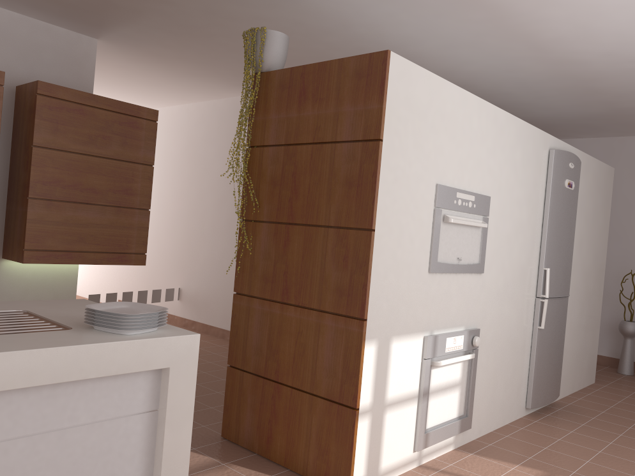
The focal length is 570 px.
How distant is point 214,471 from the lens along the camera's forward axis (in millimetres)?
2679

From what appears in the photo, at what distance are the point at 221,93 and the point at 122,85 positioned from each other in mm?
1020

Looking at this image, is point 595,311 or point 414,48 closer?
point 414,48

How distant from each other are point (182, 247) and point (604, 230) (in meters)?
4.29

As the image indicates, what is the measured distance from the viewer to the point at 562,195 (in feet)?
13.4

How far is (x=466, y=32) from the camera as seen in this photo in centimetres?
355

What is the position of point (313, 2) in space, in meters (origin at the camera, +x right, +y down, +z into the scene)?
(-0.02, -1.37, 3.29)

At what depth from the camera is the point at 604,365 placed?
6120mm

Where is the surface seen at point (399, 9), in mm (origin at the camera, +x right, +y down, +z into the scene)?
(476, -1324, 3285)

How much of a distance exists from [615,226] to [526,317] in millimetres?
2974

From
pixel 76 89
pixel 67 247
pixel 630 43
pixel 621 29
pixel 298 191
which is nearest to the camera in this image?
pixel 298 191

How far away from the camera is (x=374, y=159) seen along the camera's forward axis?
8.26 ft

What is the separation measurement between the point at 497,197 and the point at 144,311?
2.33 m

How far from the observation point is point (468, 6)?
315cm

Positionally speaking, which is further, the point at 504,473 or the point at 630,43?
the point at 630,43

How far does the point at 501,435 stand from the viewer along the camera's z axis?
3.55m

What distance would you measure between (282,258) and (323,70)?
95 cm

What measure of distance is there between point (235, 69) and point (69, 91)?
1478 mm

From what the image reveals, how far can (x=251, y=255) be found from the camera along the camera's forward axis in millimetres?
3023

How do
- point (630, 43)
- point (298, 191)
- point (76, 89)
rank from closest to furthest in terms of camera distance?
point (298, 191), point (630, 43), point (76, 89)

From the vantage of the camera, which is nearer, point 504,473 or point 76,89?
point 504,473

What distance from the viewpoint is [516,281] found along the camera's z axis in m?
3.73

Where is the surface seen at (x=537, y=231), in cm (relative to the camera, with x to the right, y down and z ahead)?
(153, -5, 395)
